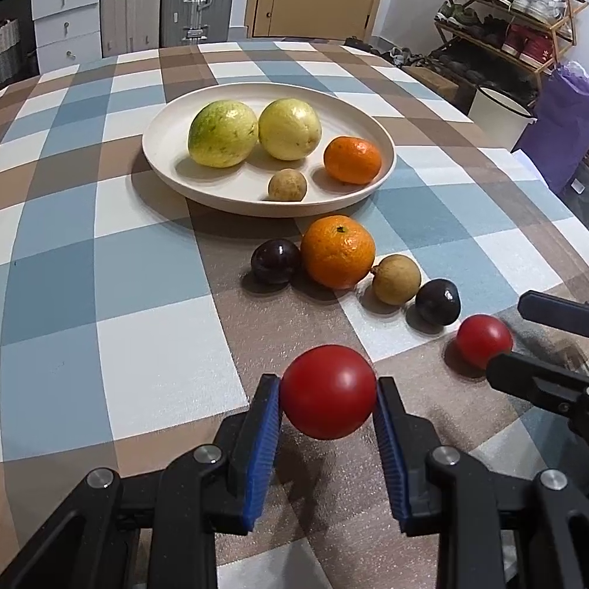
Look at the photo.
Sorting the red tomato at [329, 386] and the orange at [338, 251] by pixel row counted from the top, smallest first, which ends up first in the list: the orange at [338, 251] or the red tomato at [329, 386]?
the orange
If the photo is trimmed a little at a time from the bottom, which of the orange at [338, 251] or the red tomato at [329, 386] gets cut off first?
the red tomato
